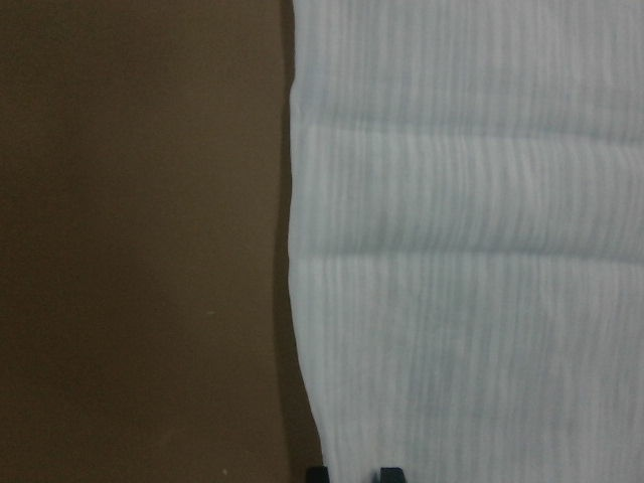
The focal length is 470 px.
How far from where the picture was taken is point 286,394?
0.16 metres

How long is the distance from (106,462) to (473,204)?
0.491ft

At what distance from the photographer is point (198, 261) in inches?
6.14

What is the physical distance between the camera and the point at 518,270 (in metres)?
0.17

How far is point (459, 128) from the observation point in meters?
0.17

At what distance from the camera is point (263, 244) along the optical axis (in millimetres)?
158

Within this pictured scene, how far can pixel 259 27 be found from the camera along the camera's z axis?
0.518 ft

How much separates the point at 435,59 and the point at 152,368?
0.14m

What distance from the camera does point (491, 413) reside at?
0.17 meters

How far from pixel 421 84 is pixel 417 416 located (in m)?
0.12

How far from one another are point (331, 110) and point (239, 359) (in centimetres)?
9.0

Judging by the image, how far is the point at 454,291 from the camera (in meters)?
0.16

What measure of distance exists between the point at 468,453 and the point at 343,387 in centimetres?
5.2

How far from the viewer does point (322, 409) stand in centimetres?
15.9

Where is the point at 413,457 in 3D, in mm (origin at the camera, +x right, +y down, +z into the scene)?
(32, 75, 164)

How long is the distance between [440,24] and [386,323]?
0.348 ft

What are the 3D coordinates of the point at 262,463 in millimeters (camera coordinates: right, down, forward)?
(-20, 74, 157)

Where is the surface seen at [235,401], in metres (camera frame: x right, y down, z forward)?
(-0.029, 0.053, 0.157)
